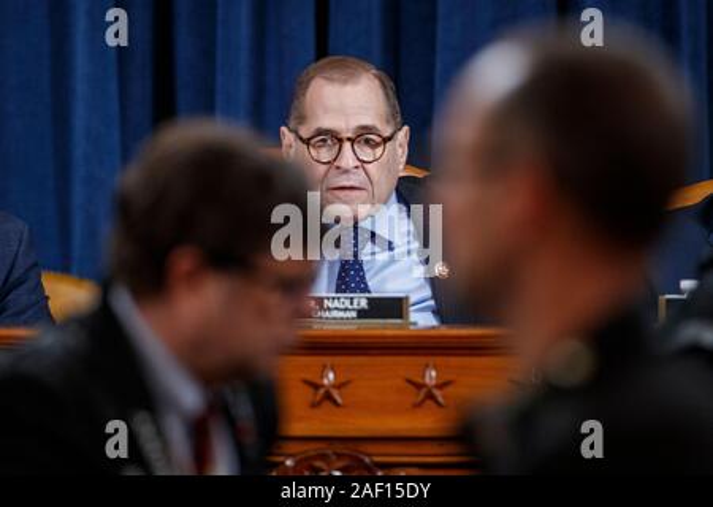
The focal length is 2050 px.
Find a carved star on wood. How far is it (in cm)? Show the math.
Position in the image: (327, 387)
Edges: (317, 406), (330, 365)
Span in the image = √((330 − 317)² + (406 − 365)²) = 43 px
Physical span ≈ 5.5 cm
Distance = focal length × physical span / span in the image = 2050 × 5.5 / 43 = 262.2 cm
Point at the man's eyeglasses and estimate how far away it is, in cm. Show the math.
Position in the image: (335, 146)
Edges: (305, 144), (395, 135)
Span in the image = √((395 − 305)² + (144 − 135)²) = 90 px
Physical span ≈ 14.1 cm
Distance = focal length × physical span / span in the image = 2050 × 14.1 / 90 = 321.2 cm
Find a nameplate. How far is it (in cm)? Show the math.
Position in the image: (358, 311)
Edges: (311, 311), (407, 309)
Span in the image = √((407 − 311)² + (311 − 309)²) = 96 px
Physical span ≈ 12.9 cm
Distance = focal length × physical span / span in the image = 2050 × 12.9 / 96 = 275.5 cm
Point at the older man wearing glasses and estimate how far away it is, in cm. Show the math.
Position in the image: (366, 184)
Edges: (319, 60), (417, 324)
Span in the image = √((417 − 319)² + (324 − 60)²) = 282 px
Physical span ≈ 43.3 cm
Distance = focal length × physical span / span in the image = 2050 × 43.3 / 282 = 314.8 cm
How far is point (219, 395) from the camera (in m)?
1.894
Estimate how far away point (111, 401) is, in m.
1.817
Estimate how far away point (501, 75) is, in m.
1.588
